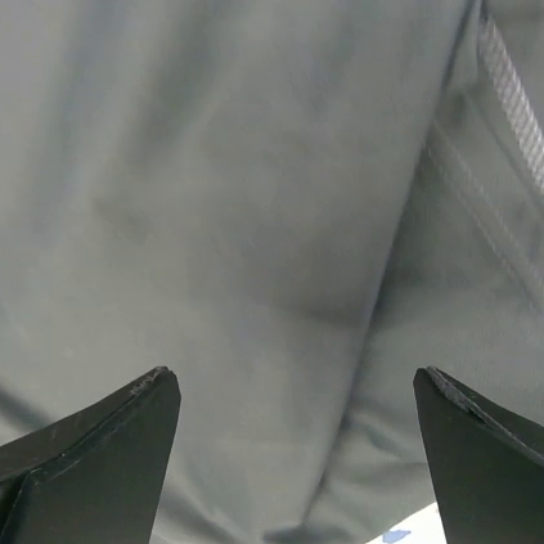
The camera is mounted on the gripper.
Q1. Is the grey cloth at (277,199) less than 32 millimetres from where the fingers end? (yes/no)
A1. No.

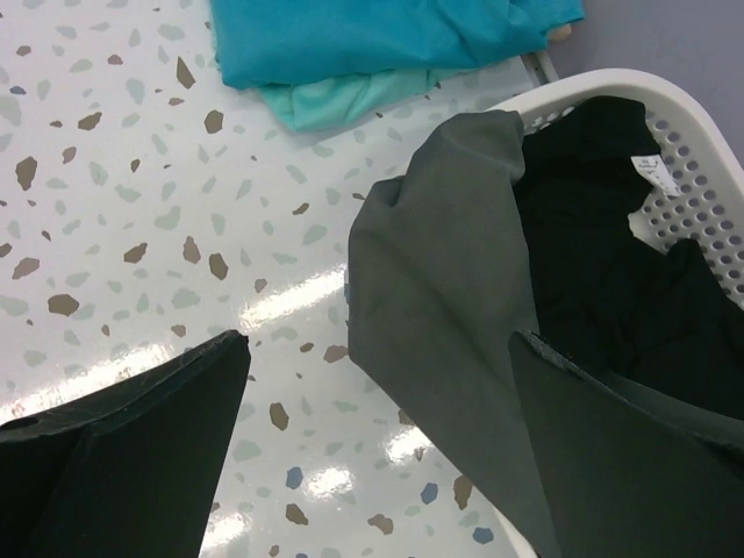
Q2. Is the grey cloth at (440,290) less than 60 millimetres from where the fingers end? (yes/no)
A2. No.

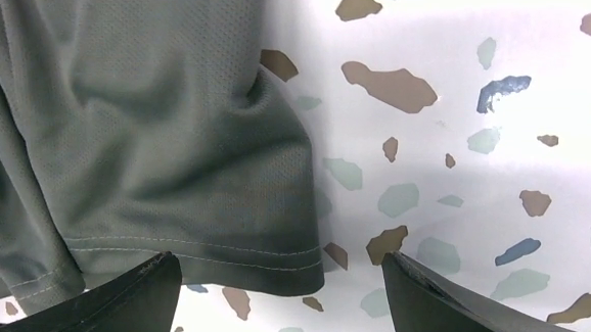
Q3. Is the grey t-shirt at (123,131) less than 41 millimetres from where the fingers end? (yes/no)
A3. No.

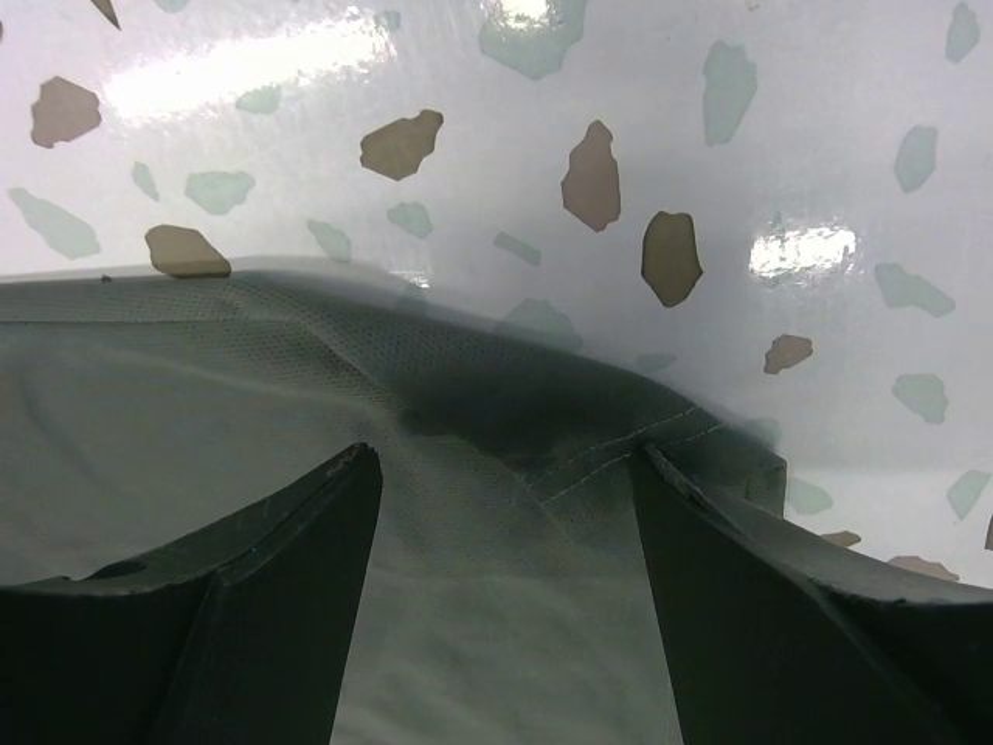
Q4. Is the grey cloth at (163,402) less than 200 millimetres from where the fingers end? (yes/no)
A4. Yes.

